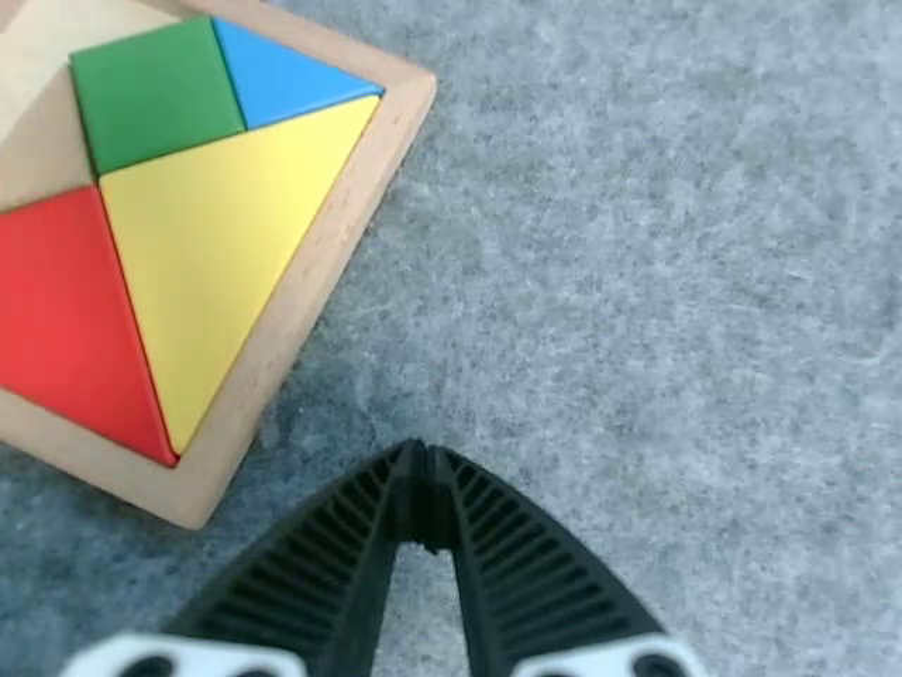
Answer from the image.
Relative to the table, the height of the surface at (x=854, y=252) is 0.0 inches.
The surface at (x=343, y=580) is 1.8 inches above the table.
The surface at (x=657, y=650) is 2.5 inches above the table.
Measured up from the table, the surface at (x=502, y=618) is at 2.1 inches.
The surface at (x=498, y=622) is 2.2 inches above the table.
